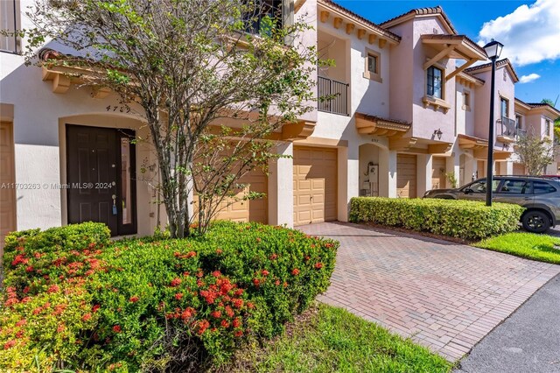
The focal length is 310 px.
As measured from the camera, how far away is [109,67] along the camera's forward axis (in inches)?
172

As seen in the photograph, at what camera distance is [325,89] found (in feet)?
35.3

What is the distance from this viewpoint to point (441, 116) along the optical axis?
13.3 m

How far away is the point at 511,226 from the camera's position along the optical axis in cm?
920

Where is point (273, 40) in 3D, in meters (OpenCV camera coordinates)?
(-0.09, -2.00, 4.31)

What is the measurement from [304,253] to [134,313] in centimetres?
195

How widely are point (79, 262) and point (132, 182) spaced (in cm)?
442

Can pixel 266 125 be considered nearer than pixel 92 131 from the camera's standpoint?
Yes

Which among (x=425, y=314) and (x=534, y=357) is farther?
(x=425, y=314)

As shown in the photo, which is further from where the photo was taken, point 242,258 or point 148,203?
point 148,203

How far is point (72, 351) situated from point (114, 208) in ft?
18.0

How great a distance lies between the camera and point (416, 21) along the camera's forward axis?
11.8 metres

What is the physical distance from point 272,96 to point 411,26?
1027 cm

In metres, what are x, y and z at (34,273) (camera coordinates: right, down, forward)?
(-2.59, 0.92, 3.30)

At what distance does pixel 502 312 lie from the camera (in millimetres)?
4336

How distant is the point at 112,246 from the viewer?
3994mm

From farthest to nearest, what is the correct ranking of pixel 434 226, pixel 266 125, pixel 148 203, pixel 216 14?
pixel 434 226
pixel 148 203
pixel 266 125
pixel 216 14

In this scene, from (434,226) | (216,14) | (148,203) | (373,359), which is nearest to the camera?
(373,359)

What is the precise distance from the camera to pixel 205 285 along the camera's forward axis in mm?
2934

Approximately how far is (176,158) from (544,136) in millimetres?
29998

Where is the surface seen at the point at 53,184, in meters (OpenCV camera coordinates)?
(-4.11, -0.04, 5.68)

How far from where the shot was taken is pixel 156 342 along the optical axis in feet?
8.38

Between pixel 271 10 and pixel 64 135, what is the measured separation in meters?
5.24
